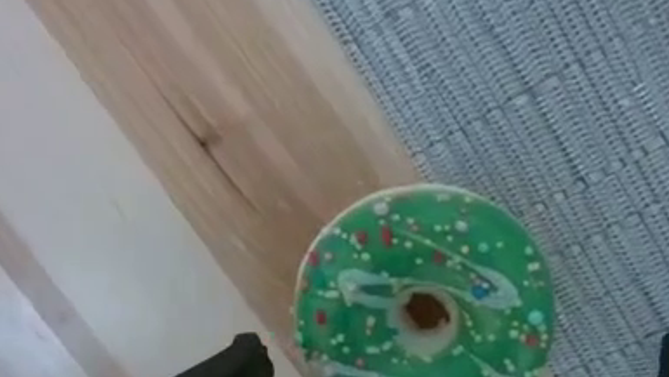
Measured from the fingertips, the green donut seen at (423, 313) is 0.014 m away.
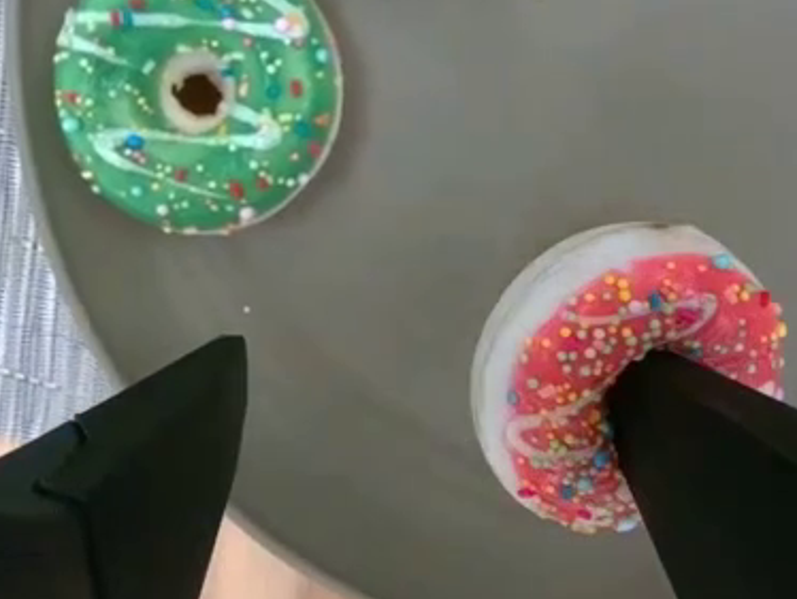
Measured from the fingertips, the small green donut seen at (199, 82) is 0.062 m away.
